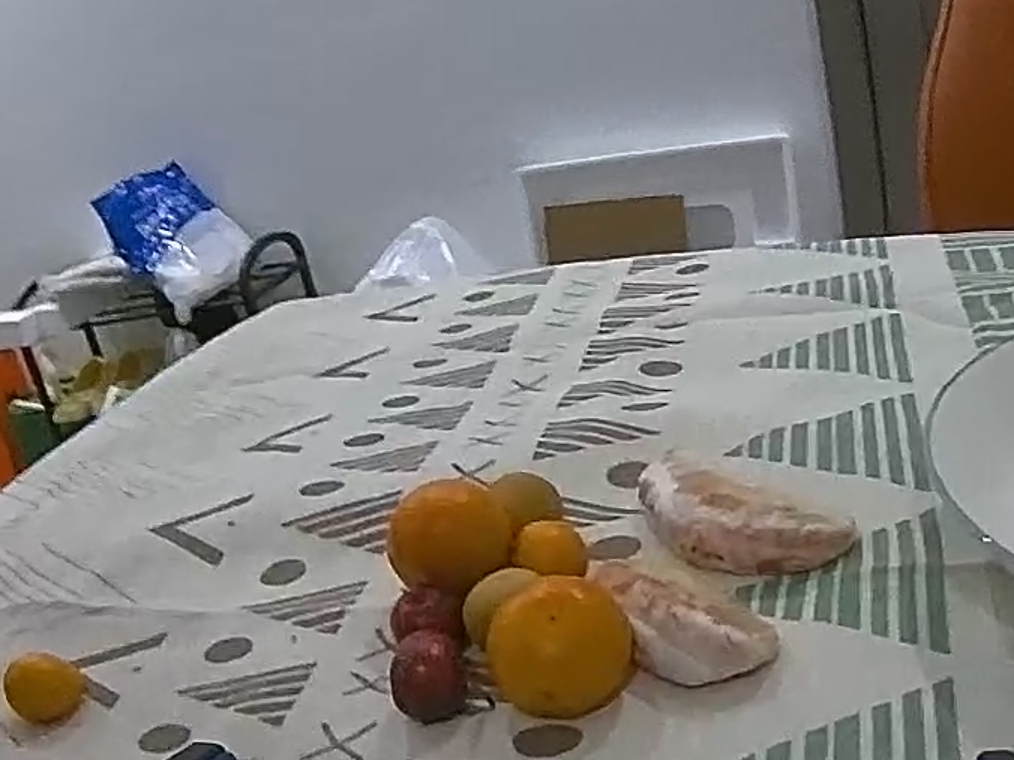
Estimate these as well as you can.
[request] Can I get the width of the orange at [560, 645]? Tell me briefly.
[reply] 1.6 in
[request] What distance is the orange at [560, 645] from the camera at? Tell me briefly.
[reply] The depth is 11.7 in.
